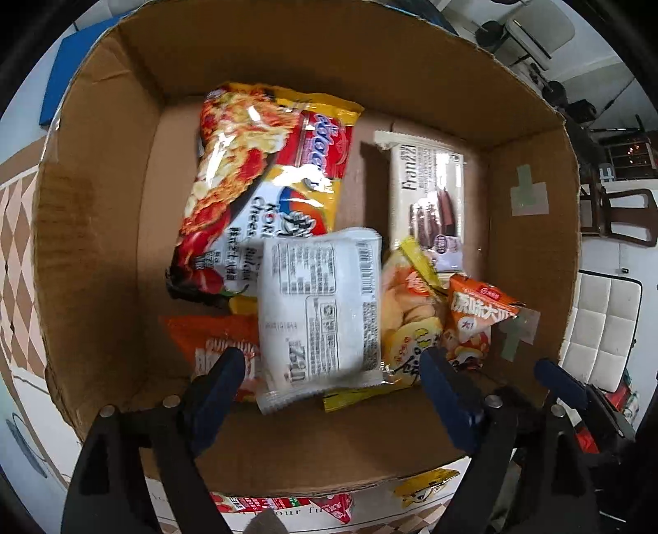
Depth reading at the spot at pixel column 477, row 127?
It's about 16.8 cm away.
The spot at pixel column 243, row 77 is how far from the camera?
About 12.7 cm from the camera.
which is deeper the spot at pixel column 225, row 141 or the spot at pixel column 179, row 309
It's the spot at pixel column 179, row 309.
the camera and the spot at pixel column 184, row 159 less than 7 cm apart? True or false?
false
